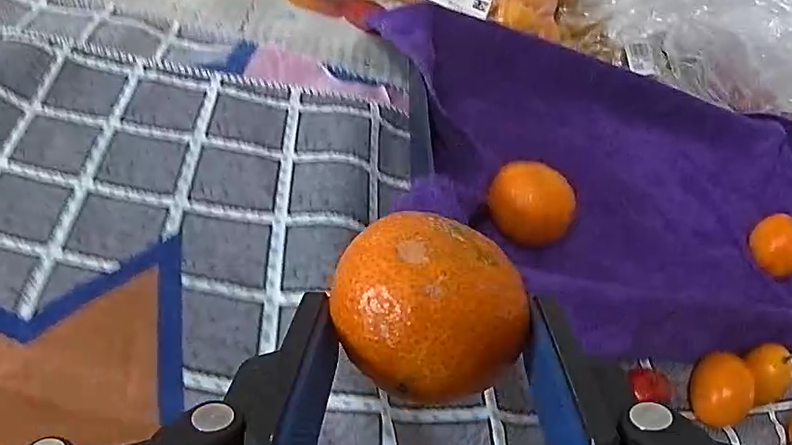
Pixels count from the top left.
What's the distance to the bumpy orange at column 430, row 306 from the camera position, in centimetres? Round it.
10
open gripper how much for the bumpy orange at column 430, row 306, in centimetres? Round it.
4
